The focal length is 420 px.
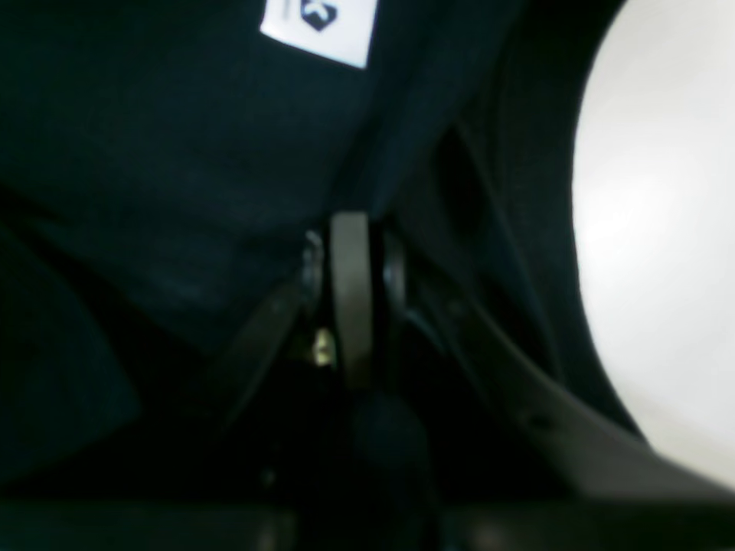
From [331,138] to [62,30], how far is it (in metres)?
0.08

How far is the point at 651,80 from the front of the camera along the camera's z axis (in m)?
0.13

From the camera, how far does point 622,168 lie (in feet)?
0.42

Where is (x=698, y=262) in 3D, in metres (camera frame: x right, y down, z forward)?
(0.104, -0.004, 0.130)

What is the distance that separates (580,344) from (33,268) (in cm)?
16.5

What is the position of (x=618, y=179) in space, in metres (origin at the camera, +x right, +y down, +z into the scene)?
(0.077, -0.030, 0.128)

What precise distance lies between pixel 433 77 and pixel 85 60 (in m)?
0.10

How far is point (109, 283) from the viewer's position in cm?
12.4

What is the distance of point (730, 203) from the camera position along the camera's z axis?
0.421 ft

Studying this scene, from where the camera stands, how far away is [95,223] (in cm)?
12.3

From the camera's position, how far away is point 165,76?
12.0 cm

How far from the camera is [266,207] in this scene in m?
0.12

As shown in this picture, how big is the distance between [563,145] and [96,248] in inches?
5.52

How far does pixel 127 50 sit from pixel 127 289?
69 mm

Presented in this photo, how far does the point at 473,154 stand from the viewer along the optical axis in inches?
4.57

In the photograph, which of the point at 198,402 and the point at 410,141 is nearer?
the point at 198,402

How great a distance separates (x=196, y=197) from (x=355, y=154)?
0.05 meters

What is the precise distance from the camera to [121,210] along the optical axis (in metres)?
0.12

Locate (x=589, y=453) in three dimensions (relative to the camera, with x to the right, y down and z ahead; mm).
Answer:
(28, 22, 52)
